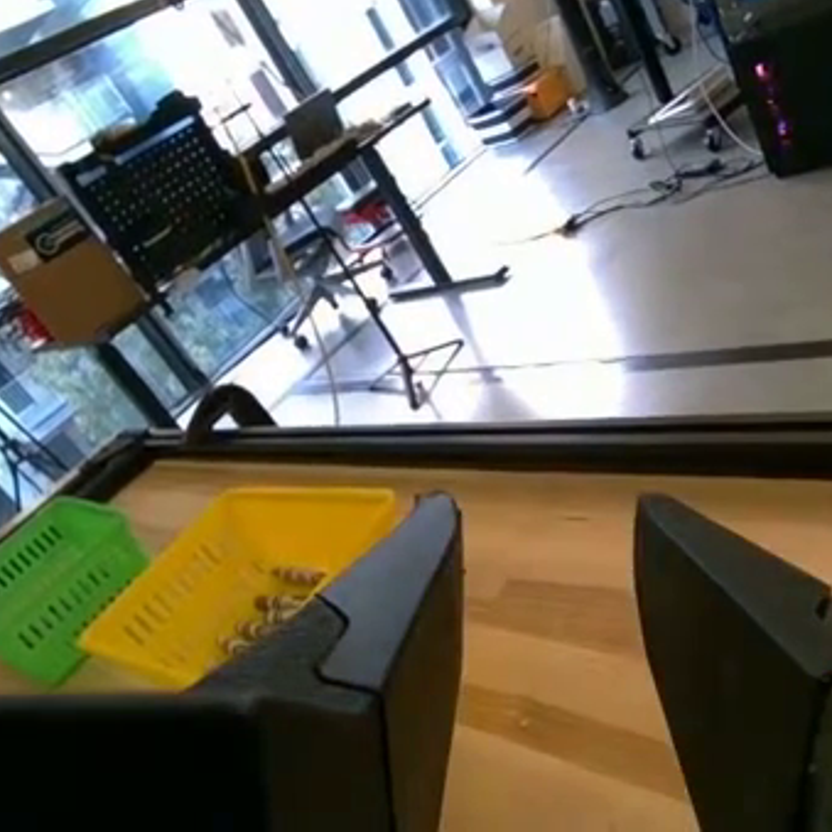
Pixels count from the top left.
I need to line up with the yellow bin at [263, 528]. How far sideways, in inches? left by 5.4 inches
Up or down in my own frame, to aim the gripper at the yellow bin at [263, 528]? down
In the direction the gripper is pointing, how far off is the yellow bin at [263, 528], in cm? about 29.9 centimeters
